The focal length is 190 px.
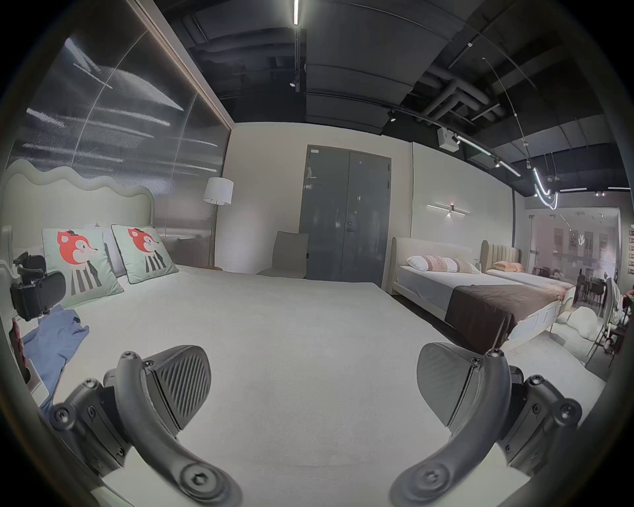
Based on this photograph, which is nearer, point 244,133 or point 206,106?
point 206,106

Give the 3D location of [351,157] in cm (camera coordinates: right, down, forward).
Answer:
(56.4, -160.1, 280.4)

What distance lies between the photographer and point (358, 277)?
3.01 metres

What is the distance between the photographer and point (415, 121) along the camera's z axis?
280.7 centimetres

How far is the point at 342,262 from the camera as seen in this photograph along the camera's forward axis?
2.96m

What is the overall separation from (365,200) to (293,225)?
1226mm

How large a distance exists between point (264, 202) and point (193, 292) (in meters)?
2.22

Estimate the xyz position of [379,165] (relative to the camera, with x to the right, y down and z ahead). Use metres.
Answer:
(1.062, -1.513, 2.848)

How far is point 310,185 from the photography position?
9.207 ft

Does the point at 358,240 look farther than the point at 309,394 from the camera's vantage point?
Yes

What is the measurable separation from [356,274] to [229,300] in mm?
2463

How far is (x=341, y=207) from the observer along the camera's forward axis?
2875 mm

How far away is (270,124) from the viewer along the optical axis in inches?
104.37

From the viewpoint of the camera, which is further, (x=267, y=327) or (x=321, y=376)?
(x=267, y=327)

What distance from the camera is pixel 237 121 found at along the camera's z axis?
2599mm

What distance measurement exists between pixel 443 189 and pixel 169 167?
13.969 ft

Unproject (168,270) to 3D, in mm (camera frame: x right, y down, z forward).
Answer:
(-969, 105, 977)

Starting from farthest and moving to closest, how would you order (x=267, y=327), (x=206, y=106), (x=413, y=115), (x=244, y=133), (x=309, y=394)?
(x=244, y=133), (x=413, y=115), (x=206, y=106), (x=267, y=327), (x=309, y=394)

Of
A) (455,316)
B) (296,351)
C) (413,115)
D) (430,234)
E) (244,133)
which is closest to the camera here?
(296,351)

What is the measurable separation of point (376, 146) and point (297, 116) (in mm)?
1470

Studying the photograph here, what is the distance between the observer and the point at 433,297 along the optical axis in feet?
5.84

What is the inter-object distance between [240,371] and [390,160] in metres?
3.46

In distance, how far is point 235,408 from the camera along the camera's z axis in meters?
0.24
